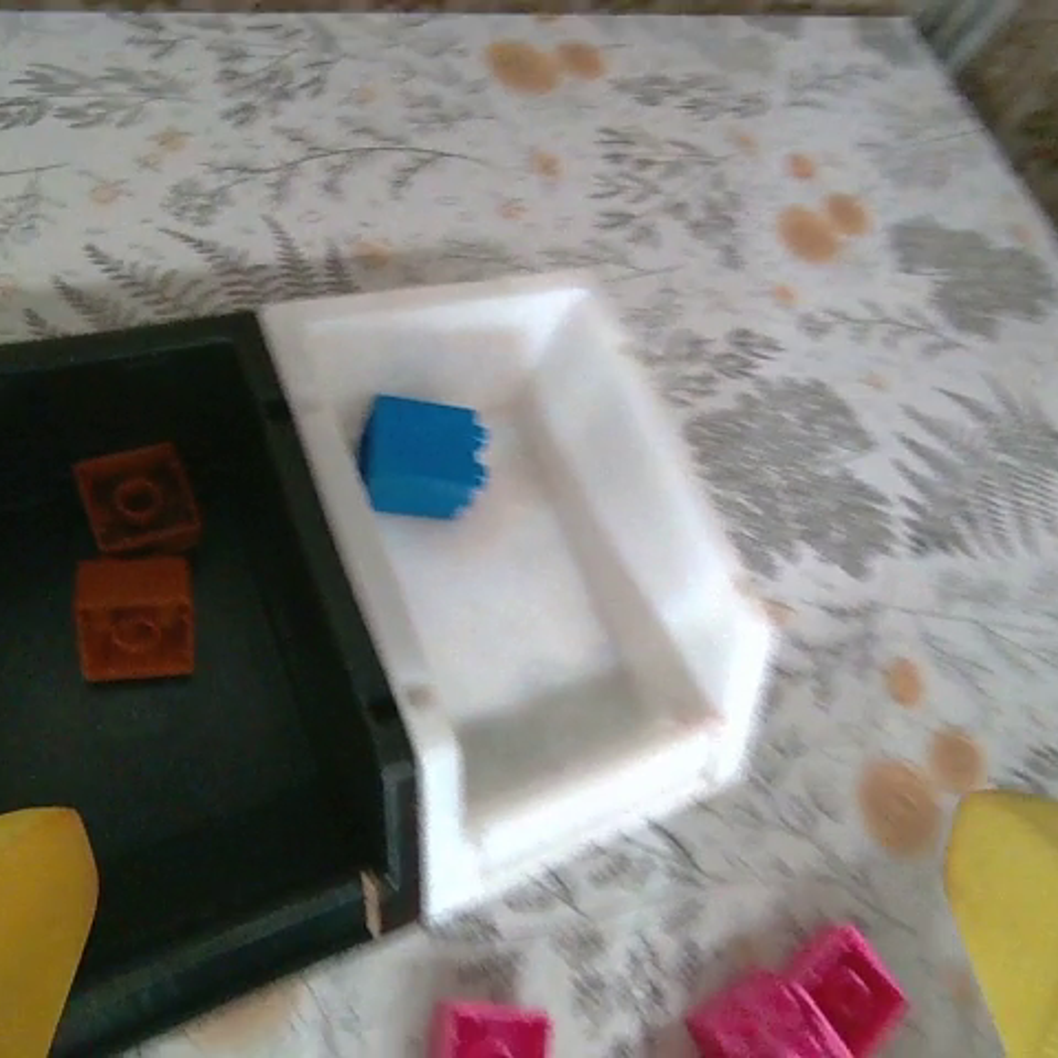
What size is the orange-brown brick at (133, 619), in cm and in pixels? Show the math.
True size ≈ 3.3 cm
Edges: (75, 621), (192, 617)
Size in the image = √((192 - 75)² + (621 - 617)²) = 117 px
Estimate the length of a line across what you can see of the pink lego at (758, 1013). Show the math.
True size ≈ 4.2 cm
Edges: (691, 1013), (821, 1013)
Size in the image = 821 - 691 = 130 px
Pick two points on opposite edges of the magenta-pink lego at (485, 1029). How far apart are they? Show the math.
True size ≈ 3.4 cm
Edges: (435, 1029), (549, 1029)
Size in the image = 549 - 435 = 114 px
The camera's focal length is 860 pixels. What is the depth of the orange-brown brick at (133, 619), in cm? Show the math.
Distance from the camera = focal length × true size / size in the image = 860 × 3.3 / 117 = 24.3 cm
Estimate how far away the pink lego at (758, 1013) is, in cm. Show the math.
Distance from the camera = focal length × true size / size in the image = 860 × 4.2 / 130 = 27.8 cm
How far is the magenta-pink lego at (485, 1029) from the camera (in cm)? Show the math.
Distance from the camera = focal length × true size / size in the image = 860 × 3.4 / 114 = 25.6 cm
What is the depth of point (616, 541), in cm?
31.7
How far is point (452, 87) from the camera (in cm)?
43.4
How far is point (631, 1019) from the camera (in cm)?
28.3
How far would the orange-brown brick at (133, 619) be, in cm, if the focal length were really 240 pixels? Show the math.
Distance from the camera = focal length × true size / size in the image = 240 × 3.3 / 117 = 6.8 cm
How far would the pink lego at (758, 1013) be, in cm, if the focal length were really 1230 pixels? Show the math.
Distance from the camera = focal length × true size / size in the image = 1230 × 4.2 / 130 = 39.7 cm
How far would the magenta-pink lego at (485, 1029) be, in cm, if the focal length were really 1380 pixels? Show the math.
Distance from the camera = focal length × true size / size in the image = 1380 × 3.4 / 114 = 41.2 cm
